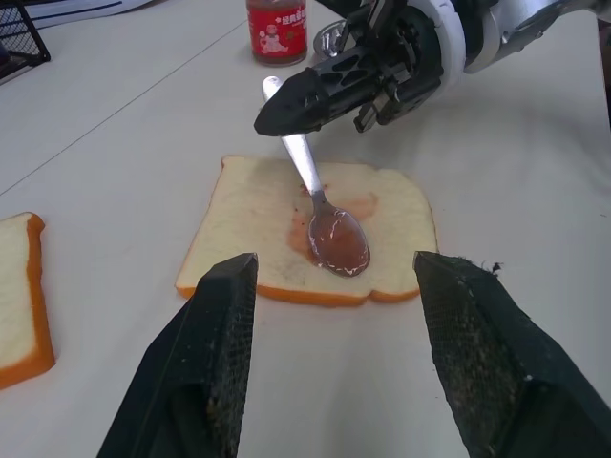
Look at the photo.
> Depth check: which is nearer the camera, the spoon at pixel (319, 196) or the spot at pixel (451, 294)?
the spot at pixel (451, 294)
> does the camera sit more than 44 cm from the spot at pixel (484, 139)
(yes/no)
no
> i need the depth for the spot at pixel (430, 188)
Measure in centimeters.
approximately 25.7 cm
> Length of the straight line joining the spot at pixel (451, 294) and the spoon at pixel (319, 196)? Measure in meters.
approximately 0.153 m
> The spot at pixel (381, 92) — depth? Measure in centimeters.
approximately 22.3 cm
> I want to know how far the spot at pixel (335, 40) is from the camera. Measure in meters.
approximately 0.387 m
